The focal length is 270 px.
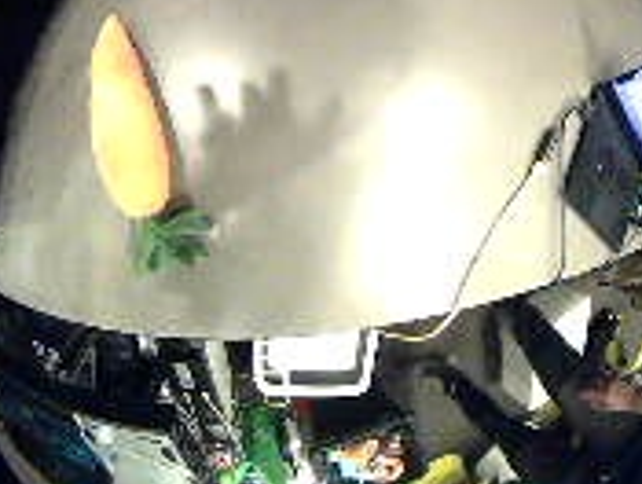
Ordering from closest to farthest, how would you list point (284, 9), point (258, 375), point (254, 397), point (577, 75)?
point (284, 9) < point (577, 75) < point (258, 375) < point (254, 397)

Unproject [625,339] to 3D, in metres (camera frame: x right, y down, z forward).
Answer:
(2.938, 1.284, 1.667)

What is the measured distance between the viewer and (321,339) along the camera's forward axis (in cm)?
100.1

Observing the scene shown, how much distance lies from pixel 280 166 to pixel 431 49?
0.686 ft

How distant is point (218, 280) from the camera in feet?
0.910

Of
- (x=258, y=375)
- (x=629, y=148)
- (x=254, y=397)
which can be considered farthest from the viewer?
(x=254, y=397)

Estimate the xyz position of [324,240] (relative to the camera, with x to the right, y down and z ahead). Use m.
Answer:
(0.003, -0.002, 0.284)

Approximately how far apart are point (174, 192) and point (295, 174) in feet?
0.356

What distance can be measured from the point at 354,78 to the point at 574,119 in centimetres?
40.3

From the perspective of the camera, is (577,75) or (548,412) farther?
(548,412)

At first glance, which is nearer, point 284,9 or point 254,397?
point 284,9

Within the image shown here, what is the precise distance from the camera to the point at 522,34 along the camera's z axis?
0.800ft

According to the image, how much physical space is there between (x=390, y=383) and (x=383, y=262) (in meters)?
1.195

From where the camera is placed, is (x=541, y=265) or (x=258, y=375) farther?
(x=258, y=375)

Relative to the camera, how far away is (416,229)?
0.300m

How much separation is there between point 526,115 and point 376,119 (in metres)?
0.237

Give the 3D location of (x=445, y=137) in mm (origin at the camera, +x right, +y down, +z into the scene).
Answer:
(138, -118, 274)

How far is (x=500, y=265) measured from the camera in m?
0.346

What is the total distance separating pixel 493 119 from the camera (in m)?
0.276

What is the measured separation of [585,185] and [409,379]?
1.238 metres

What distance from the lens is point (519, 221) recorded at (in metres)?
0.332

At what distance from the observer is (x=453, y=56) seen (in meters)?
0.244

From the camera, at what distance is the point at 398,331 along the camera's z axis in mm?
1171
